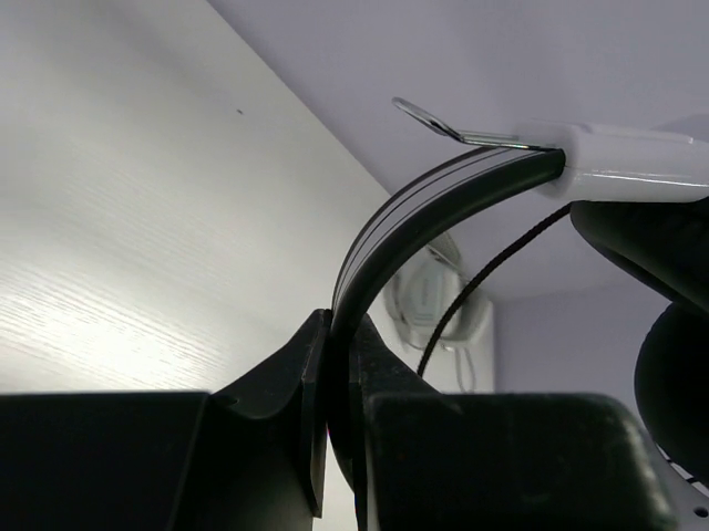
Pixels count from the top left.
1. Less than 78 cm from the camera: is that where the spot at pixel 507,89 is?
yes
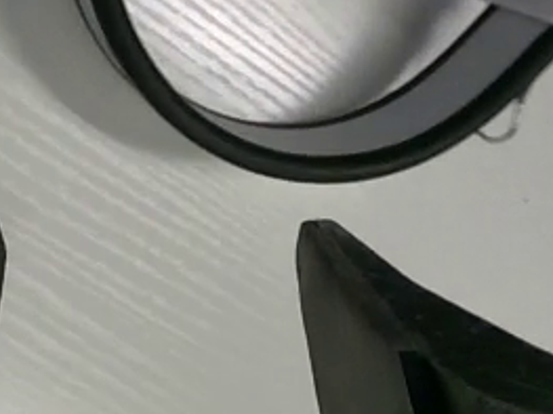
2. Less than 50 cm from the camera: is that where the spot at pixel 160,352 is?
yes
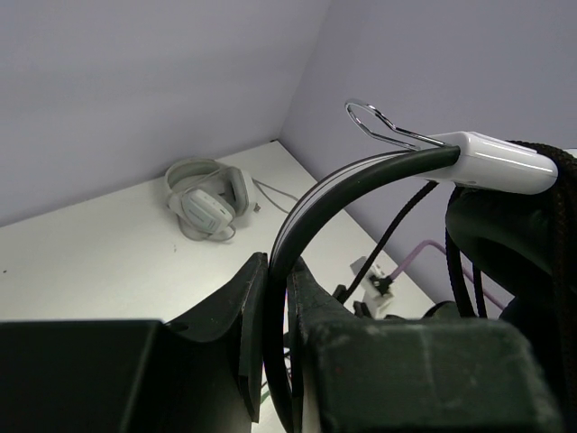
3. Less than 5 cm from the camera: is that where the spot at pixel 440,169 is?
no
